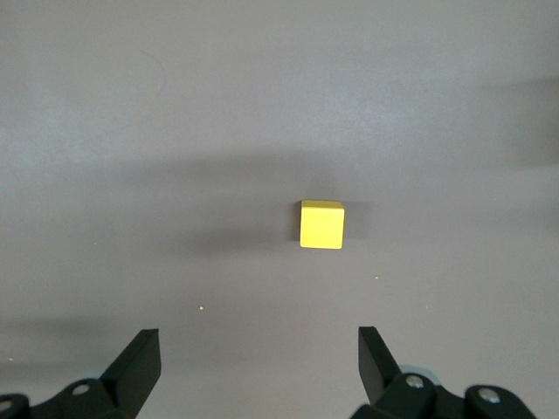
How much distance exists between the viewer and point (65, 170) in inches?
17.72

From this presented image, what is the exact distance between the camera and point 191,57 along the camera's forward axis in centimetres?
41.1

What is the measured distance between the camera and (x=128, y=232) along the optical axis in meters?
0.464

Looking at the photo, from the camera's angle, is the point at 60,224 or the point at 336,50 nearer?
the point at 336,50

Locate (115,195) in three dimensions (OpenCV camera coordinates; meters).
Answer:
(-0.224, -0.021, 0.454)

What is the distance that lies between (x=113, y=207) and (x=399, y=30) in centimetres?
42.6

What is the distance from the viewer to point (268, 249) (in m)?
0.457

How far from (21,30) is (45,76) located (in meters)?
0.058

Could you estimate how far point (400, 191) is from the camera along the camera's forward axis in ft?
1.413

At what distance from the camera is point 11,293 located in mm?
494

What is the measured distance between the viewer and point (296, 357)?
489mm

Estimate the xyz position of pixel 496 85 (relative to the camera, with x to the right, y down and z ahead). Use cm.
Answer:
(25.5, -14.9, 39.7)

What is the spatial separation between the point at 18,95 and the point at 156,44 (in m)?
0.196

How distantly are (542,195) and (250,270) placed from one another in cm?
38.7

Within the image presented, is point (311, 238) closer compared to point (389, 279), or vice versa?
point (311, 238)

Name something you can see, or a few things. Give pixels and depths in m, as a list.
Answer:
- block [321,224]: 0.399 m

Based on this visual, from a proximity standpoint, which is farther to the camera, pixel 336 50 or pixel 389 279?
pixel 389 279

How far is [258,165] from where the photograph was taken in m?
0.435
